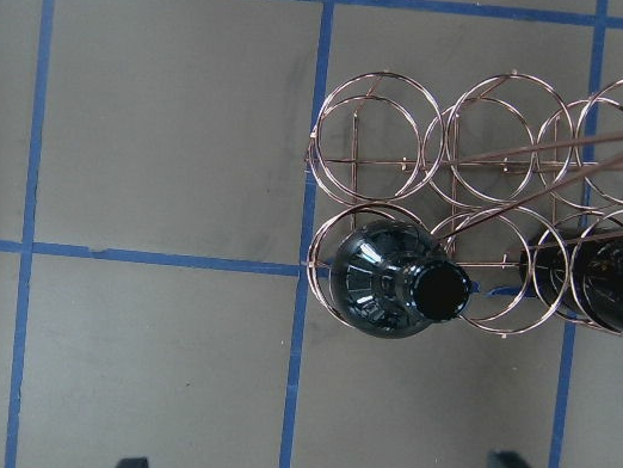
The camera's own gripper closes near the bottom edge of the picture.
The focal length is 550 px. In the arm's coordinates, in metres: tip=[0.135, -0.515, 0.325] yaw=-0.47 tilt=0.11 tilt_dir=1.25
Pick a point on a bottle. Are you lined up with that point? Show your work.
Bottle: pixel (396, 283)
Going straight down, the gripper lands at: (295, 334)
Gap right in the image ≈ 0.045 m
Gap up in the image ≈ 0.050 m
Image right, in the arm's axes = (cos(yaw), sin(yaw)) = (cos(-0.47), sin(-0.47)) = (0.892, -0.453)
Image up, in the arm's axes = (-sin(yaw), cos(yaw)) = (0.453, 0.892)
Move = gap right × image right + gap up × image up = 0.045 × (0.892, -0.453) + 0.050 × (0.453, 0.892) = (0.063, 0.024) m
Goal = tip + move = (0.135, -0.515) + (0.063, 0.024) = (0.198, -0.491) m
Distance to move = √(0.063² + 0.024²) = 0.067 m
Lined up (within 0.02 m)? 0.067 ≥ 0.02, so no
